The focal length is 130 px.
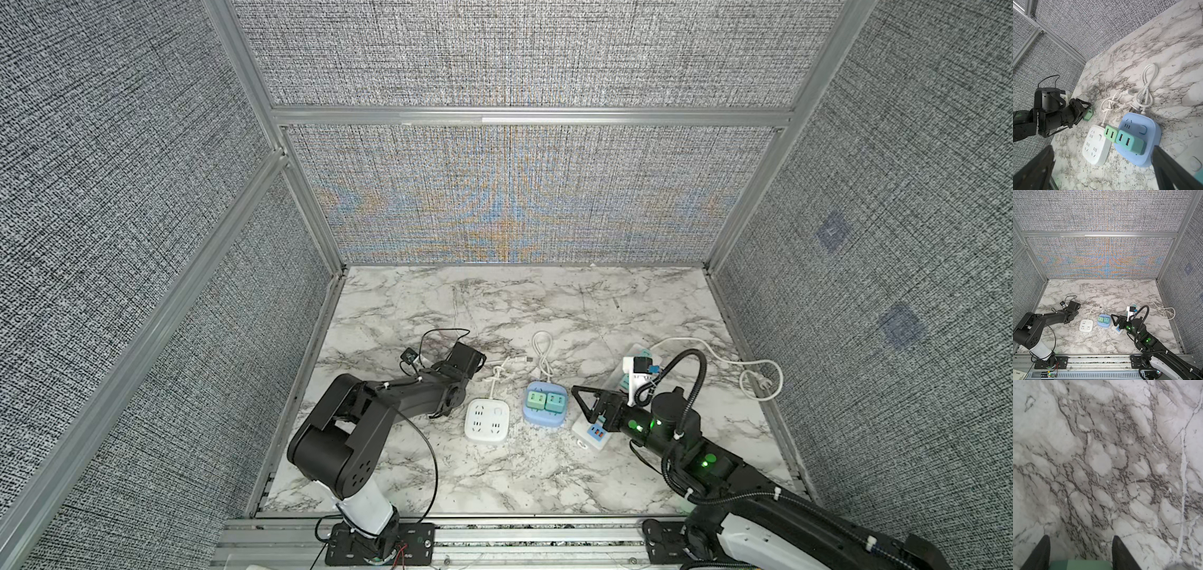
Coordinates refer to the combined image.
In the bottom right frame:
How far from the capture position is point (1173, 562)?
5.20 inches

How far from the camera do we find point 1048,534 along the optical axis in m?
0.09

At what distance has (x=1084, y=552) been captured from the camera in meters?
0.10

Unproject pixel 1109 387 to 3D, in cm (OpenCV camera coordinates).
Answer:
(0.0, -8.4, 13.0)

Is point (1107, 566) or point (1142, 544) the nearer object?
point (1107, 566)

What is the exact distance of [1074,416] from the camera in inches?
4.37

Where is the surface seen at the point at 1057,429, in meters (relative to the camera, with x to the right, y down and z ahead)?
(-0.044, -0.037, 0.103)

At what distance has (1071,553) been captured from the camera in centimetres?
9.6

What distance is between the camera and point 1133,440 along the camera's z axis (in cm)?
13.4

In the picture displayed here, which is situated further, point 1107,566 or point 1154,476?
point 1154,476

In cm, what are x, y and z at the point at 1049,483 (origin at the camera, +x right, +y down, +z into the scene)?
(-4.6, 0.7, 9.5)

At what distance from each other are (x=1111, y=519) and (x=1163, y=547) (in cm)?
5.4

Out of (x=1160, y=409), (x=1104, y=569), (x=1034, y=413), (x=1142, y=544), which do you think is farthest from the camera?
(x=1160, y=409)

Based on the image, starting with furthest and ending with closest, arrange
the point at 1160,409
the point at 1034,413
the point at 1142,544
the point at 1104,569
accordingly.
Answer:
the point at 1160,409 > the point at 1142,544 > the point at 1034,413 > the point at 1104,569

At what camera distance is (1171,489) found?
0.14 meters

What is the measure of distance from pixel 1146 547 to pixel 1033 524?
0.10 metres

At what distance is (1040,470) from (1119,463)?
0.231 ft

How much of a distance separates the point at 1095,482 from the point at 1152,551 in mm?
75

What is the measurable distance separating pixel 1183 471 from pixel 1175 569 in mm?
86

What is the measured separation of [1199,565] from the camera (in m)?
0.14

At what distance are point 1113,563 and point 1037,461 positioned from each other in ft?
0.29

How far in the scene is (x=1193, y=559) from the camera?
14.2 cm

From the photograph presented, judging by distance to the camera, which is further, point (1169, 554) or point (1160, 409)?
point (1160, 409)
